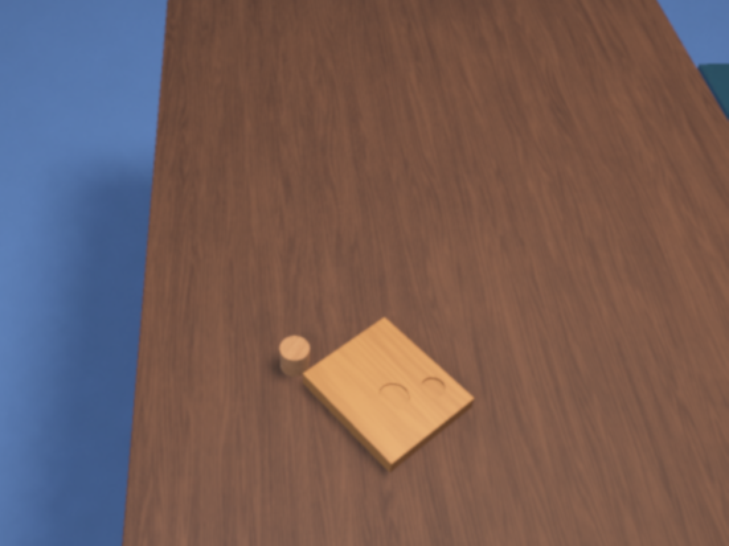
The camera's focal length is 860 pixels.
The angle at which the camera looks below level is 50°.
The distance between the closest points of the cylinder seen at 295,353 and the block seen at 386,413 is 1.0 centimetres.
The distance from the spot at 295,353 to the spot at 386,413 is 13.7 centimetres.
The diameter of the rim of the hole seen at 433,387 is 3.1 centimetres.
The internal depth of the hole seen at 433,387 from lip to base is 0.5 centimetres.
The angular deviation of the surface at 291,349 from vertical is 90°.
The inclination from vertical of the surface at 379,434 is 90°.
